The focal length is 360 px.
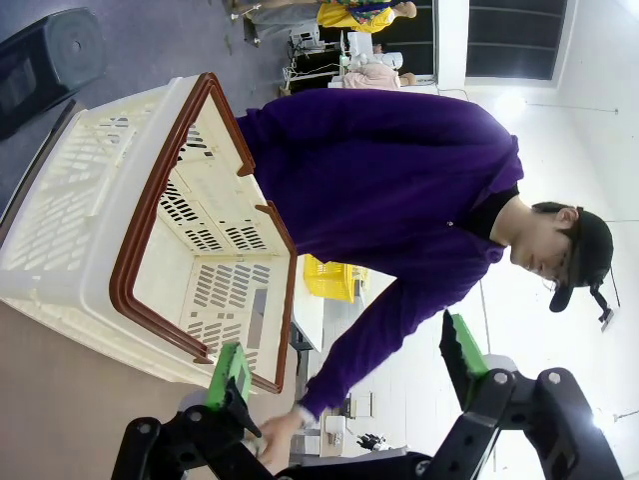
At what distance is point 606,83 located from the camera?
365.8 centimetres

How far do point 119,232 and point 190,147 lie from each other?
0.209 m

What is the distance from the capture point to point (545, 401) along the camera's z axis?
0.270 feet

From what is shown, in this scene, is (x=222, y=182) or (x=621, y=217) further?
(x=621, y=217)

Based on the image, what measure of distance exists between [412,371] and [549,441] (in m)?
4.905

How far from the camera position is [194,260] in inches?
26.16

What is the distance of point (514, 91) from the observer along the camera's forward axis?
17.382 ft

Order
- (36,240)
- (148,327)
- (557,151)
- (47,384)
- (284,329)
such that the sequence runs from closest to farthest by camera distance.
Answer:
(148,327) < (36,240) < (47,384) < (284,329) < (557,151)

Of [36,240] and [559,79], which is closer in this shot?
[36,240]

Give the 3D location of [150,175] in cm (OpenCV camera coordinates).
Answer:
(-13.6, -5.6, 26.5)

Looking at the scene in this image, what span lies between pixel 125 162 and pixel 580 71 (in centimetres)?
639.2

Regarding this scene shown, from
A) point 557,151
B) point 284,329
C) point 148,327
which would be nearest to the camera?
point 148,327

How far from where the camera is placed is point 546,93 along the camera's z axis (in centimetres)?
513.5

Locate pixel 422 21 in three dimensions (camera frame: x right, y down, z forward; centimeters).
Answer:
(144.8, -317.3, 432.5)

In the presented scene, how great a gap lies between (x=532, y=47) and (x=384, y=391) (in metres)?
5.686

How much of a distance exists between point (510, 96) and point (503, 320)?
3783mm

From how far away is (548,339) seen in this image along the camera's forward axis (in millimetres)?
3892

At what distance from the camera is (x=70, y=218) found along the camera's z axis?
26.9cm

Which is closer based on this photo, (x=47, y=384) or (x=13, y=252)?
(x=13, y=252)

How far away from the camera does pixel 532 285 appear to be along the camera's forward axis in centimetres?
421.0

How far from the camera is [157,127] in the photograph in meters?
0.298

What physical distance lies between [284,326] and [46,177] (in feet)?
1.343

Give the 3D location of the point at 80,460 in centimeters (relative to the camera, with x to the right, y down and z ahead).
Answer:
(-30.6, 27.3, 32.9)
